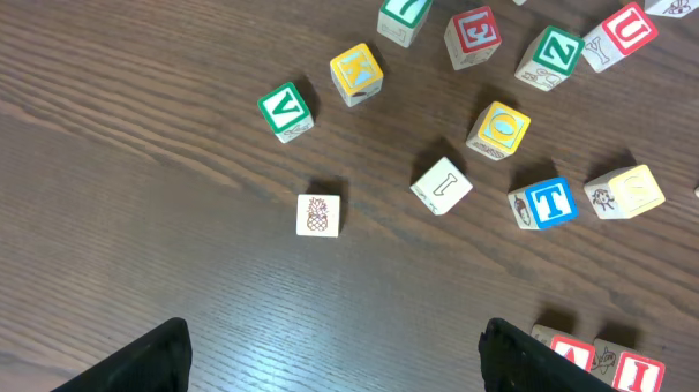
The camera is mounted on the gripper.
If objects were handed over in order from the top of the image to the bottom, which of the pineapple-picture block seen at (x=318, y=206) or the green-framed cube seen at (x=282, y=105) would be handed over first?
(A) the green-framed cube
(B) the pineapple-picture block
(A)
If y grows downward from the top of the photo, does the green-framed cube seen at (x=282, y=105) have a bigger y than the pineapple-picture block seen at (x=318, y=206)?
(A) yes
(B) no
(B)
